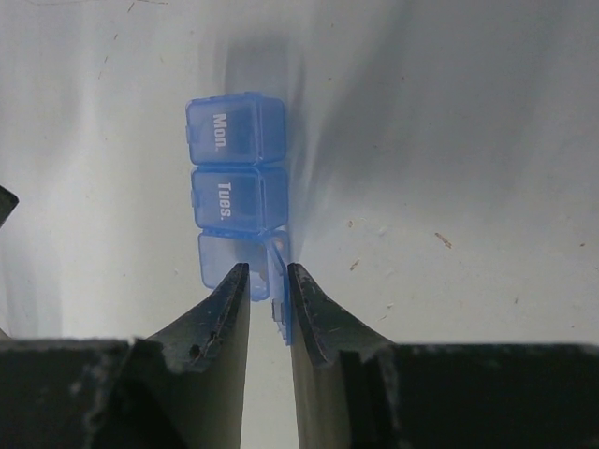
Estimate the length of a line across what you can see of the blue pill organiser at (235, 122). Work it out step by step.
Physical size ≈ 4.1 cm
Edges: (196, 221), (287, 217)
Apparent size = √((287 − 196)² + (221 − 217)²) = 91 px
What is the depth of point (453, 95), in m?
0.134
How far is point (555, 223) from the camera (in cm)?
12.5
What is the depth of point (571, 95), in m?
0.117
